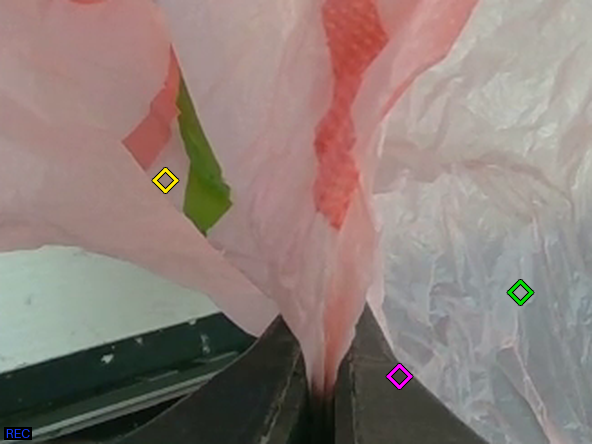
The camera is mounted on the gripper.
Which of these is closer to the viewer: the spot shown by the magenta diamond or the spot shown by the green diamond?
The spot shown by the magenta diamond
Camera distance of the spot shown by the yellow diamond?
About 10.4 inches
